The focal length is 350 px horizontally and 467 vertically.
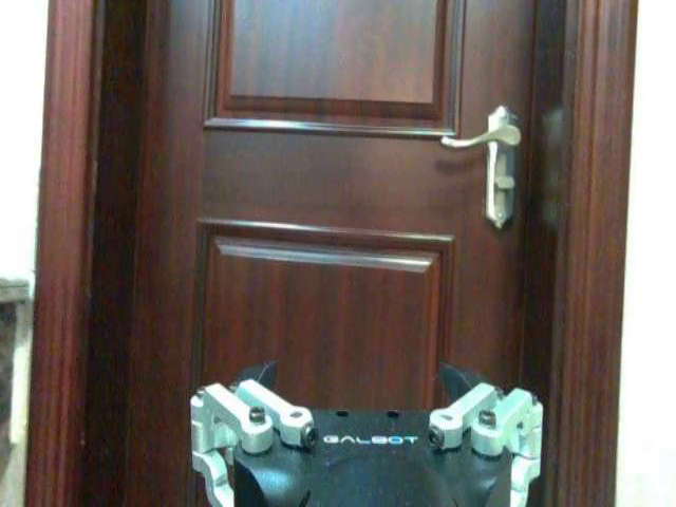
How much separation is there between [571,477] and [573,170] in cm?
29.8

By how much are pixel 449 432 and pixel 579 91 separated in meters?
0.480

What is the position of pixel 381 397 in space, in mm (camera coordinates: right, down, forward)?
(64, 176, 576)

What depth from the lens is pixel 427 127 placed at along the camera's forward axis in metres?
0.575

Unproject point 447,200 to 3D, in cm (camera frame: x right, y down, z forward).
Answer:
(17.2, -7.1, 56.9)

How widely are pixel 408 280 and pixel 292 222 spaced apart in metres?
0.211

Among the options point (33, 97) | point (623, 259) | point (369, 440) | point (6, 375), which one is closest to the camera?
point (369, 440)

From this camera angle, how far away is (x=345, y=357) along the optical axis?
0.582 metres

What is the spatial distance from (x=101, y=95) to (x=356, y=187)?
1.355 feet

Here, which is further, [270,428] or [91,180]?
[91,180]

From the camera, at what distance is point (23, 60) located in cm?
55.4

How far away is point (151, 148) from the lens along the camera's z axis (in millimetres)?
618

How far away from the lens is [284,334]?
0.593 meters

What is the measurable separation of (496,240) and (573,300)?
0.456 feet

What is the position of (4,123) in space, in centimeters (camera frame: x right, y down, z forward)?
(-54.7, -16.2, 55.2)

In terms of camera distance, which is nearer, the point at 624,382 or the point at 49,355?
the point at 624,382

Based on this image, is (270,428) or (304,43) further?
(304,43)

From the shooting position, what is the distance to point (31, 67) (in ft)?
1.814

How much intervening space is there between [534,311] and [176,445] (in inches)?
24.37

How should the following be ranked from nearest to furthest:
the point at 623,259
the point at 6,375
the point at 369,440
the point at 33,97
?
the point at 369,440, the point at 623,259, the point at 6,375, the point at 33,97

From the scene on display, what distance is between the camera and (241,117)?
60.6 cm

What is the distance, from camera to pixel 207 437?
15.7cm

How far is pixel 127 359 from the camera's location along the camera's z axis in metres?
0.600
